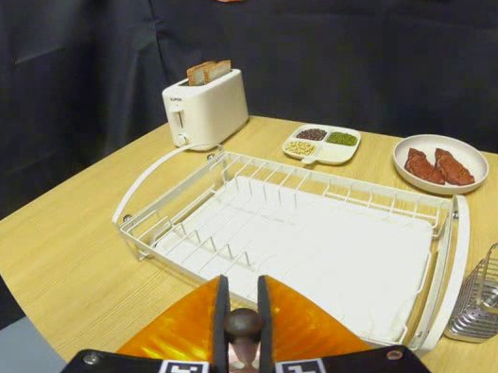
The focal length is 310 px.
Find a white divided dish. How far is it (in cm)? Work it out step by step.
Pixel: (324, 144)
Endpoints: (283, 144), (359, 144)
Span in pixels = 359 − 283 = 76 px
Real span ≈ 16.4 cm
Distance from the camera = focal length × real span / span in pixels = 310 × 16.4 / 76 = 66.9 cm
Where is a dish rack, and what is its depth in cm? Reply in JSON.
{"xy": [289, 225], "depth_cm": 42.9}
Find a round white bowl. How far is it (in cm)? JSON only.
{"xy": [439, 162], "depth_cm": 49.5}
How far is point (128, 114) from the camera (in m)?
1.06
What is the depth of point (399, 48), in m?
0.60
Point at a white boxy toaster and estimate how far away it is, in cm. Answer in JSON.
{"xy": [206, 110], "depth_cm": 63.4}
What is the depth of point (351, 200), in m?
0.46
